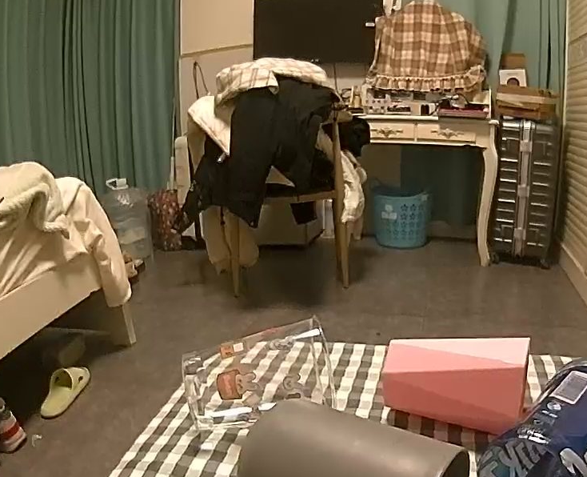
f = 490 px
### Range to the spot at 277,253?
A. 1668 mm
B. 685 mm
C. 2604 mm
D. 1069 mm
C. 2604 mm

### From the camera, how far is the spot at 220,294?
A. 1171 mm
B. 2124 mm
B. 2124 mm

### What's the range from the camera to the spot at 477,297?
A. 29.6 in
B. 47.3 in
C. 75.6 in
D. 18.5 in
C. 75.6 in

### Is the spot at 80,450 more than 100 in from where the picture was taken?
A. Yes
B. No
B. No

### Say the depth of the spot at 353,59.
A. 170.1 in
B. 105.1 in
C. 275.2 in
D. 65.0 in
B. 105.1 in

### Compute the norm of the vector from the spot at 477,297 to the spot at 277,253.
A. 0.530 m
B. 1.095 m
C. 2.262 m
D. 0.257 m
B. 1.095 m

